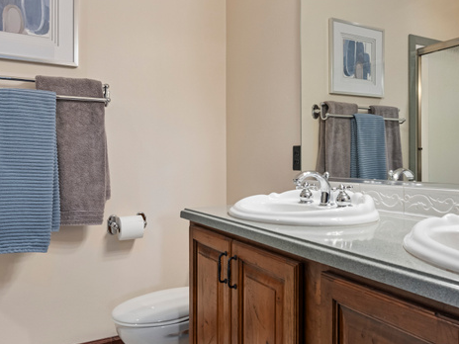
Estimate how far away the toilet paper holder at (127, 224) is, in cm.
213.1
